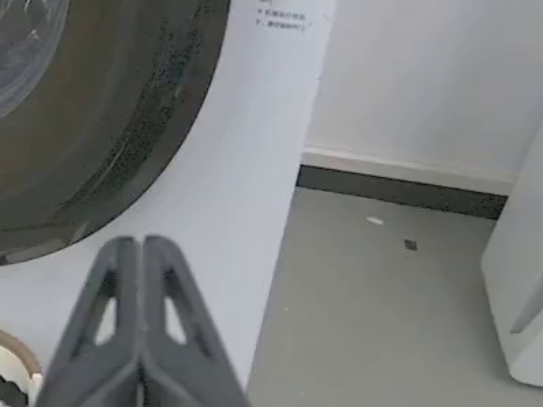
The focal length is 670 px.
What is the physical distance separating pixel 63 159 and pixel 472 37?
663mm

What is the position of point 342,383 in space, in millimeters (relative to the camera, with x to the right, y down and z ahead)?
(77, 203, 786)

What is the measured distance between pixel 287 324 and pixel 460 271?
27.6cm

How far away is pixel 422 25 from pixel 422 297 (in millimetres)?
354

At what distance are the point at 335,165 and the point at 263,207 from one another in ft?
1.887

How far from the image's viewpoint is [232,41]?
0.413 meters

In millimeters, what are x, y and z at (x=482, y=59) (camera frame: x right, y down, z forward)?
(268, -189, 953)

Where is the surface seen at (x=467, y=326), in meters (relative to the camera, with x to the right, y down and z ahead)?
(0.237, 0.153, 0.898)

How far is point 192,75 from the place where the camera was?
38.6 centimetres

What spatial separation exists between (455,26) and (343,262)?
337 mm

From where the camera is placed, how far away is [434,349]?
2.808 feet

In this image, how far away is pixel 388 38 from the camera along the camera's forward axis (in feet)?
3.099

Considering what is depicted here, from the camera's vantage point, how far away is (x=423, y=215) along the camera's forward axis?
3.552 ft

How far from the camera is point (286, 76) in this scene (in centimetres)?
42.4

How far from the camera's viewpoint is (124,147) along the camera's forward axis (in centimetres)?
42.0

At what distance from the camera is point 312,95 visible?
0.432m

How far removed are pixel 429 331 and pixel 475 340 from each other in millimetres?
55

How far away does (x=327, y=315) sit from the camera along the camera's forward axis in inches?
34.35
